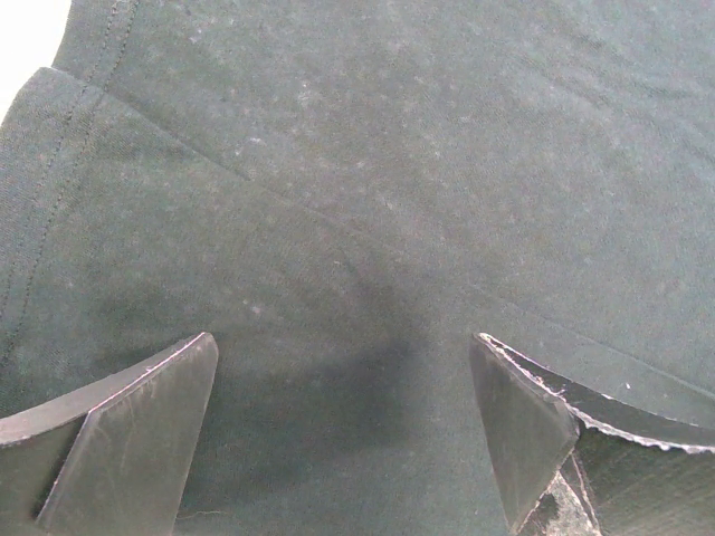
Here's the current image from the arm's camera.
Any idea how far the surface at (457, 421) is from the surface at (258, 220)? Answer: Approximately 11.7 cm.
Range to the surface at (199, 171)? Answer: Approximately 16.2 cm.
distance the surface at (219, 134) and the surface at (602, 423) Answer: Approximately 15.4 cm.
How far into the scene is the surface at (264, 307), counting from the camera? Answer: Approximately 16.5 cm.
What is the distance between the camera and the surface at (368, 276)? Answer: Approximately 17.8 cm.
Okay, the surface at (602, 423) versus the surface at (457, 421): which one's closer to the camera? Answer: The surface at (602, 423).
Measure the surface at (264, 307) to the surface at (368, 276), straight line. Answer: Approximately 4.3 cm.
